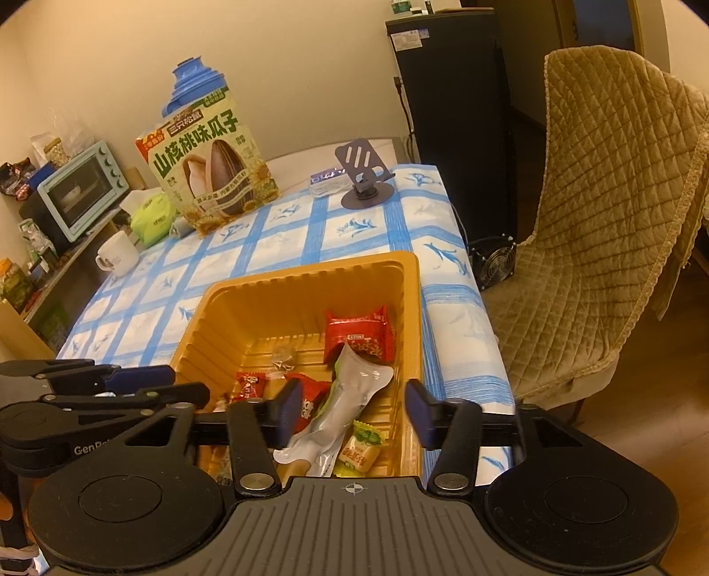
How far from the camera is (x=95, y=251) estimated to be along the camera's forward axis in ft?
3.786

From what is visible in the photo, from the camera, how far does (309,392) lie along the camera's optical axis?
0.255 meters

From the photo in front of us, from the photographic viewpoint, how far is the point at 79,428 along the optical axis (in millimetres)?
101

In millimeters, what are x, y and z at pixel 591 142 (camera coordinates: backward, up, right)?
(-454, 313, 455)

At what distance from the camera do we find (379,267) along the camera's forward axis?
28.4 cm

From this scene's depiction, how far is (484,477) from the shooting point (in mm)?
190

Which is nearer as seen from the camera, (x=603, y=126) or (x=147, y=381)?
(x=147, y=381)

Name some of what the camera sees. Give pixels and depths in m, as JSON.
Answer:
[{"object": "white mug", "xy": [116, 257], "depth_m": 0.604}, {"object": "quilted tan cover", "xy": [612, 186], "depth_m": 0.440}, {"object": "orange plastic tray", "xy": [306, 284], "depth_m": 0.304}, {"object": "large red packet", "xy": [359, 337], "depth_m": 0.276}, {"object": "yellow-green packet", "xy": [359, 448], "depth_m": 0.221}]

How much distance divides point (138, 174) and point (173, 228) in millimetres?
969

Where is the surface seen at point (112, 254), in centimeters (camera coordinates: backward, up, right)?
(-59.6, 11.6, -53.9)

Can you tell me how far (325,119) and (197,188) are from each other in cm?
74.5

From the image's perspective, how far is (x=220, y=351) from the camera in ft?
1.019

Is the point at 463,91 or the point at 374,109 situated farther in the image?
the point at 374,109

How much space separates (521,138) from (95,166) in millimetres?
3039

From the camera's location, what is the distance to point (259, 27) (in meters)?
0.823

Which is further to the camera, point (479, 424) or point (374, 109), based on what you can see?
point (374, 109)

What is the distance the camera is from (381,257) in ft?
0.937

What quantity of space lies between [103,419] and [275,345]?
21.1 cm
